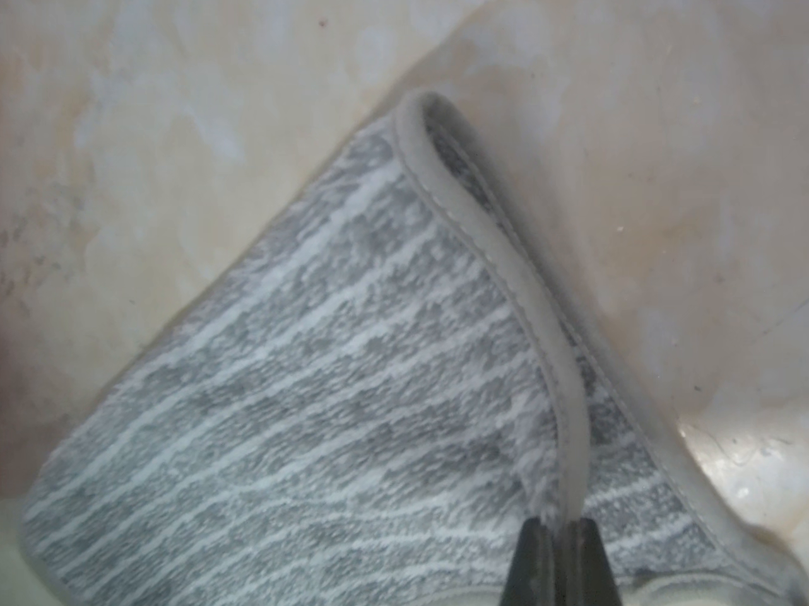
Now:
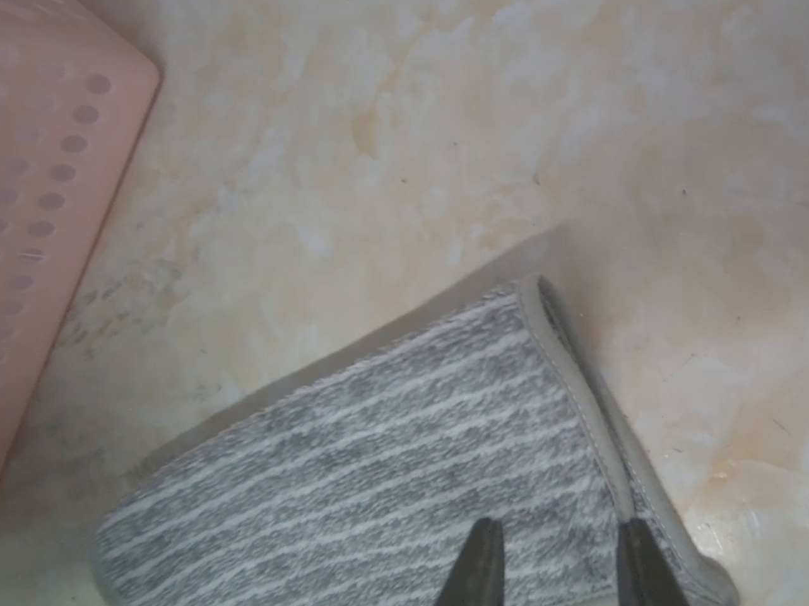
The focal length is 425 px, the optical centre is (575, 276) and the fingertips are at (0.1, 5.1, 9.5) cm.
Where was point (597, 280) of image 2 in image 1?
[646, 165]
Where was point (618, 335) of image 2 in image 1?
[682, 259]
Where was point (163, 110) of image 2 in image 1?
out of view
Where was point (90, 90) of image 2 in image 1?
out of view
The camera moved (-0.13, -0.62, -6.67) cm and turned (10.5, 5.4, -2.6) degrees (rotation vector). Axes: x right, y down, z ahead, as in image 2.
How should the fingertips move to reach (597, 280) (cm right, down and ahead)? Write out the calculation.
Match in image 1: (646, 165)
Lens distortion: small, but non-square pixels can throw off triangulation
Depth ≈ 16.6 cm
Right of the camera = (x - centre x) * depth / focal length = (597 - 575) * 16.6 / 425 = 0.9 cm
Down from the camera = (y - centre y) * depth / focal length = (280 - 276) * 16.6 / 425 = 0.2 cm
Offset = (right, down, depth) - fingertips = (0.9, 0.2, 16.6) - (0.1, 5.1, 9.5) = (0.8, -4.9, 7.1) cm
If I closed now, would that point be between the fingertips? no
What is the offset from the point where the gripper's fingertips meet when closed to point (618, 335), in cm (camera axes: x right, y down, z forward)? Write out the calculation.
Match in image 1: (682, 259)
Lens distortion: small
Without the rotation = (682, 259) rotated by (-10.5, -5.4, 2.6) degrees = (640, 341)
Shift in x = 640 - 618 = 22 px
Pixels from centre = 640 - 575 = 65 px
Depth = (focal length * move right - pixels from centre * move ahead) / shift = (425 * (-0.13) - 65 * (-6.67)) / 22 = (-55.25 - (-433.55)) / 22 = 378.3 / 22 = 17.2 cm
Right of the camera ≈ 1.7 cm
Down from the camera ≈ 2.2 cm
Offset = (right, down, depth) - fingertips = (1.7, 2.2, 17.2) - (0.1, 5.1, 9.5) = (1.6, -2.9, 7.7) cm
If I closed now, would that point be between the fingertips? no
